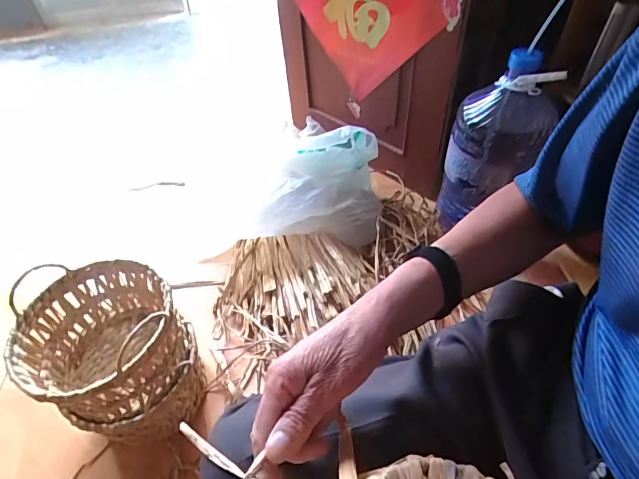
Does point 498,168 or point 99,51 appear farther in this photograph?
point 99,51

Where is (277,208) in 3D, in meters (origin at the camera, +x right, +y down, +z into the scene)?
(-0.101, -0.075, 0.973)

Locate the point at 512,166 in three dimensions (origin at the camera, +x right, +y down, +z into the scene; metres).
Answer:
(0.417, -0.157, 0.871)

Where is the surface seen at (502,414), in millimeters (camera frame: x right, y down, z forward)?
(175, 167, 386)

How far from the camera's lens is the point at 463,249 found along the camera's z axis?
0.377 meters

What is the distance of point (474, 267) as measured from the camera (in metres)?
0.387

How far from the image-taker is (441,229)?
116.3 centimetres

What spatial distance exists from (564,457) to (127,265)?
72.9 cm

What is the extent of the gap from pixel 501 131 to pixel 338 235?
0.449m

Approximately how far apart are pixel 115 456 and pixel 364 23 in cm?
115.3

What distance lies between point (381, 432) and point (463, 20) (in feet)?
2.885

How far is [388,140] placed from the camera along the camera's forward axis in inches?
46.99

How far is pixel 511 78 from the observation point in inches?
33.87

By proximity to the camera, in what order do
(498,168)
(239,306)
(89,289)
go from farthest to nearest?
(239,306), (498,168), (89,289)

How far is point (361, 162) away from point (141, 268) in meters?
0.631

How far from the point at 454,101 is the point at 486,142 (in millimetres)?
279

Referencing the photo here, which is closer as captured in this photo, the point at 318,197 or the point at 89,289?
the point at 89,289

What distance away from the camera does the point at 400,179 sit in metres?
1.300

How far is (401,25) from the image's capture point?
1021mm

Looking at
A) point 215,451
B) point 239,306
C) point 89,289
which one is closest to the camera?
point 215,451

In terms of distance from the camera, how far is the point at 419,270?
358 mm

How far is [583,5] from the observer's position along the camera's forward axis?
0.796 meters

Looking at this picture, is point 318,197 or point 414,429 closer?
point 414,429
